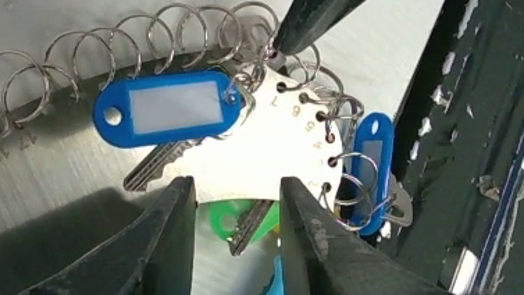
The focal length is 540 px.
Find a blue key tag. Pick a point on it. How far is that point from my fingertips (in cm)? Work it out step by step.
Where the fingertips would meet: at (234, 187), depth ~ 14.9 cm
Blue key tag: at (189, 105), depth ~ 18.1 cm
Forward = object depth - fingertip depth = 18.1 - 14.9 = 3.2 cm
Right of the fingertips ~ -1.6 cm
Down from the fingertips ~ -2.3 cm
Total distance = sqrt(forward**2 + right**2 + down**2) = sqrt(3.2**2 + (-1.6)**2 + (-2.3)**2) = 4.3 cm
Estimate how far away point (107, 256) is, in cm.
9.0
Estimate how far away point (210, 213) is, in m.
0.189
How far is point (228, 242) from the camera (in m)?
0.188
